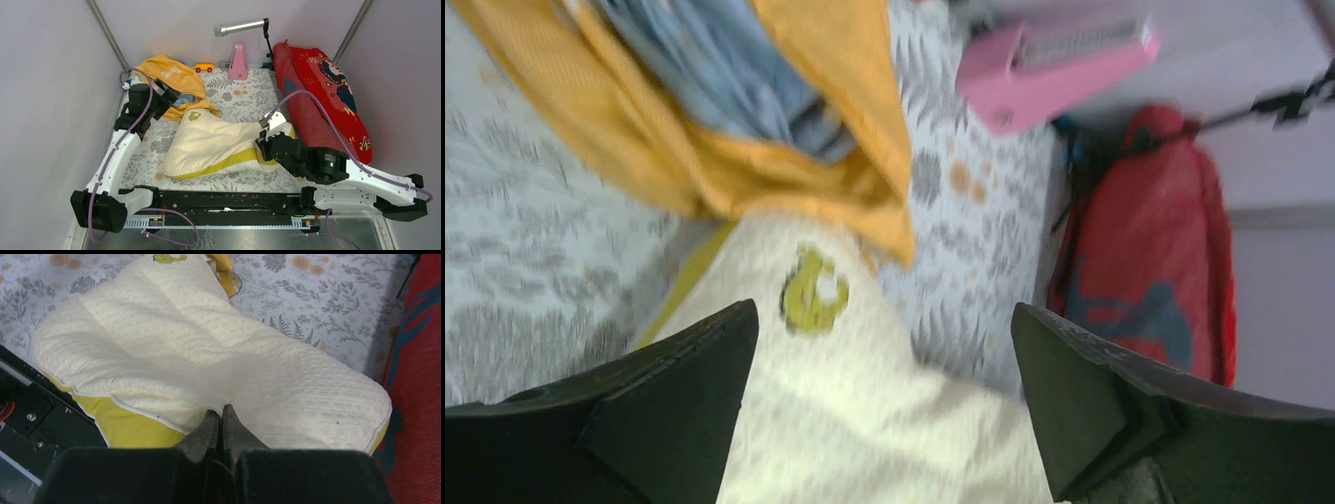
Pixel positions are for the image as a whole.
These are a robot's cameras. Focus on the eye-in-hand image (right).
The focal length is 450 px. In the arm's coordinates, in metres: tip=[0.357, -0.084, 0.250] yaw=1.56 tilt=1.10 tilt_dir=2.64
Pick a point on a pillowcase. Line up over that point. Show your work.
Pillowcase: pixel (706, 137)
Where the gripper would land: (696, 292)
Error right in the image: about 0.012 m
Error up in the image: about 0.103 m
Image right, in the arm's axes = (cos(yaw), sin(yaw)) = (cos(1.56), sin(1.56)) = (0.011, 1.000)
Image up, in the arm's axes = (-sin(yaw), cos(yaw)) = (-1.000, 0.011)
Move = error right * image right + error up * image up = 0.012 * (0.011, 1.000) + 0.103 * (-1.000, 0.011) = (-0.103, 0.013) m
New position = tip + move = (0.357, -0.084) + (-0.103, 0.013) = (0.254, -0.071) m
Distance to move = sqrt((-0.103)^2 + 0.013^2) = 0.104 m
Lined up before the move (within 0.02 m)? 0.104 >= 0.02, so no
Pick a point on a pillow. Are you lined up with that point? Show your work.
Pillow: pixel (864, 429)
Where the gripper would land: (696, 292)
Error right in the image: about 0.111 m
Error up in the image: about -0.103 m
Image right, in the arm's axes = (cos(yaw), sin(yaw)) = (cos(1.56), sin(1.56)) = (0.011, 1.000)
Image up, in the arm's axes = (-sin(yaw), cos(yaw)) = (-1.000, 0.011)
Move = error right * image right + error up * image up = 0.111 * (0.011, 1.000) + (-0.103) * (-1.000, 0.011) = (0.104, 0.110) m
New position = tip + move = (0.357, -0.084) + (0.104, 0.110) = (0.461, 0.026) m
Distance to move = sqrt(0.104^2 + 0.110^2) = 0.151 m
Lined up (within 0.02 m)? 0.151 >= 0.02, so no
